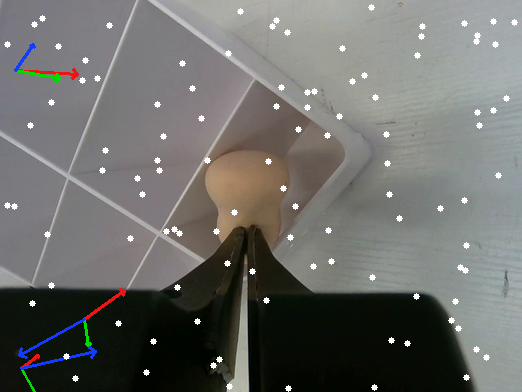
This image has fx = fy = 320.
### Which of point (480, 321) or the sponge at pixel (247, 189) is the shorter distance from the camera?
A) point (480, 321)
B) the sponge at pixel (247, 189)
B

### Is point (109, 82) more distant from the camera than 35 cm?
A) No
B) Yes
A

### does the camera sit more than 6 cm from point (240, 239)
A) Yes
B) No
A

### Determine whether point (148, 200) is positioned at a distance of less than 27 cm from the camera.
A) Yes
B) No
A

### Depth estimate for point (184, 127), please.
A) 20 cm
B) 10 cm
A

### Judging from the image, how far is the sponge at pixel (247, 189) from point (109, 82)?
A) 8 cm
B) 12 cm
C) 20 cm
A

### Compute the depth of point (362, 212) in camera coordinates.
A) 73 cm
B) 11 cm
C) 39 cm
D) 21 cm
D

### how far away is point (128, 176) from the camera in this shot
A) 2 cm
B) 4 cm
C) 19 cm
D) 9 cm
C

